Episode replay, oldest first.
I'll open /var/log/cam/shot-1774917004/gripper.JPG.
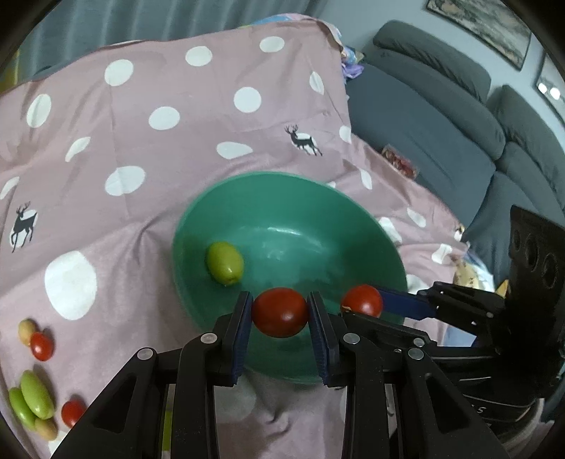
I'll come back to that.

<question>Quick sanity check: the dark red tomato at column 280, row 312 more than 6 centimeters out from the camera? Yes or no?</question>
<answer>Yes.</answer>
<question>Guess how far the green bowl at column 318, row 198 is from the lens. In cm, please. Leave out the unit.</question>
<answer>25.0</answer>
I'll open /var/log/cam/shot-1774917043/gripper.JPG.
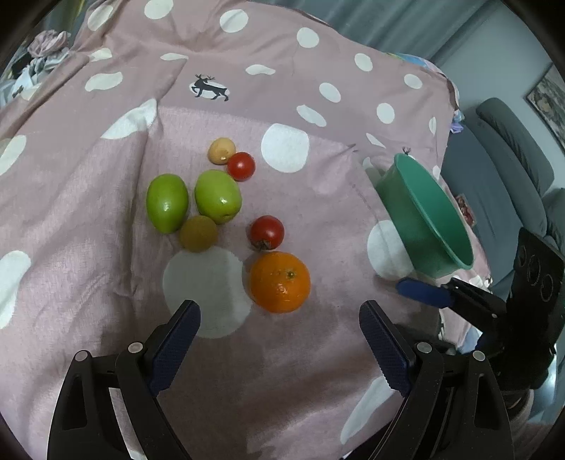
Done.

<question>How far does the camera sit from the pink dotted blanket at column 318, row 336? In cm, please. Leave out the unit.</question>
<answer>16.4</answer>
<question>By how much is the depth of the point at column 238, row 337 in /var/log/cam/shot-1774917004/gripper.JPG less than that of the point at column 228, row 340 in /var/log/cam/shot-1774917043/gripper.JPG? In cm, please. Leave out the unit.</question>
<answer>5.2</answer>
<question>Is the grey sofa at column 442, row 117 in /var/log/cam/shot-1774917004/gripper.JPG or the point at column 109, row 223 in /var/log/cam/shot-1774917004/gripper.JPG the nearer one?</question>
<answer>point at column 109, row 223 in /var/log/cam/shot-1774917004/gripper.JPG</answer>
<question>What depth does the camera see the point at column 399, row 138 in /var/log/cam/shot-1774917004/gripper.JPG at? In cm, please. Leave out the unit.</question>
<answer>54.3</answer>
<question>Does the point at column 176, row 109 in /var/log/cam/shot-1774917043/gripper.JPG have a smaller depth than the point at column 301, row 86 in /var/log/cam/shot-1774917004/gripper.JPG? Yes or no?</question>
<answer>Yes.</answer>
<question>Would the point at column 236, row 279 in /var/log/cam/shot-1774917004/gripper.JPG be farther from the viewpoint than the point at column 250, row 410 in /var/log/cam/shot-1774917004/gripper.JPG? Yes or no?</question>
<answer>Yes.</answer>
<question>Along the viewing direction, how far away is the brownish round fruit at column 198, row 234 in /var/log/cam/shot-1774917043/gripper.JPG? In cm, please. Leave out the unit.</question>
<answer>14.4</answer>
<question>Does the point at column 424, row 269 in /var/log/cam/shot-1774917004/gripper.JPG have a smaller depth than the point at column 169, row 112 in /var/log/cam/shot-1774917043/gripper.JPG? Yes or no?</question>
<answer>No.</answer>
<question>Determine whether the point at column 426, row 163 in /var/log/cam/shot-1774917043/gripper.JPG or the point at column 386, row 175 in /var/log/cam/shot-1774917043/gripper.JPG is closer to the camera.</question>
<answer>point at column 386, row 175 in /var/log/cam/shot-1774917043/gripper.JPG</answer>
